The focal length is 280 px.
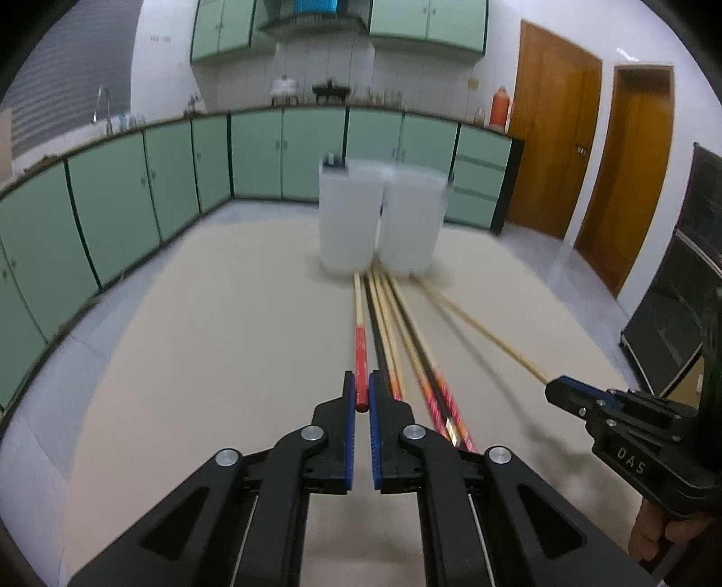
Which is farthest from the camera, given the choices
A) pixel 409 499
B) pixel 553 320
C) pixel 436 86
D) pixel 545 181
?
pixel 545 181

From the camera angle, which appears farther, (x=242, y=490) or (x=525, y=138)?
(x=525, y=138)

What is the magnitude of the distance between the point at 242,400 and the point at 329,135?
1.894 meters

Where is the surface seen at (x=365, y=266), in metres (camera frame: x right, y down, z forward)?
(0.005, -0.051, 0.343)

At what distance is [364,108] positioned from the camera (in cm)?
146.2

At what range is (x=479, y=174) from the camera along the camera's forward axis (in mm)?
1594

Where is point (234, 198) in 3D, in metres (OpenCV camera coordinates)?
(-1.062, -0.910, 2.019)

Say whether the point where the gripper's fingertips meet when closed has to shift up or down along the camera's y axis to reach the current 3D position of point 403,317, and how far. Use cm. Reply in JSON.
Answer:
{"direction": "up", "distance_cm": 2.4}

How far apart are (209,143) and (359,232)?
192.5 cm

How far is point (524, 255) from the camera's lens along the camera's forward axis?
170.2 cm

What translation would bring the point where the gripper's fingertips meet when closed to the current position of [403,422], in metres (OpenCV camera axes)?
(0.015, 0.005, -0.042)

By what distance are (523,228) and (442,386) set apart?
257.5 cm

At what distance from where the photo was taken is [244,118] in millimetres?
1575

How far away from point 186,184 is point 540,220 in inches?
115.77

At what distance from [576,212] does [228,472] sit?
3.002 metres

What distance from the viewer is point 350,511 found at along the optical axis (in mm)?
137

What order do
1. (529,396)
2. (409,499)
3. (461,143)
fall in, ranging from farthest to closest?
(461,143) → (529,396) → (409,499)

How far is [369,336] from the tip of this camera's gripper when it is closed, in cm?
12.7

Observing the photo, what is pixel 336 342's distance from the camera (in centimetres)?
25.1

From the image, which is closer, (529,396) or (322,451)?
(322,451)

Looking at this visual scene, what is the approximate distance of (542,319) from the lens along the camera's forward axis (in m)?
0.306

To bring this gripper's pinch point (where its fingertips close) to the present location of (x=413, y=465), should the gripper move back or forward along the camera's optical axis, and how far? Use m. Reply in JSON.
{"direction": "back", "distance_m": 0.061}

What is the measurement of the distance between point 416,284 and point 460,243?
0.575 feet

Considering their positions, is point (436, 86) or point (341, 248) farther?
point (436, 86)

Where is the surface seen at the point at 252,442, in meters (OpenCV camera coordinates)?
(-0.076, 0.095, 0.166)

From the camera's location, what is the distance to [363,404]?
0.115 meters

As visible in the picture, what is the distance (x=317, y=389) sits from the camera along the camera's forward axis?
20.9 centimetres
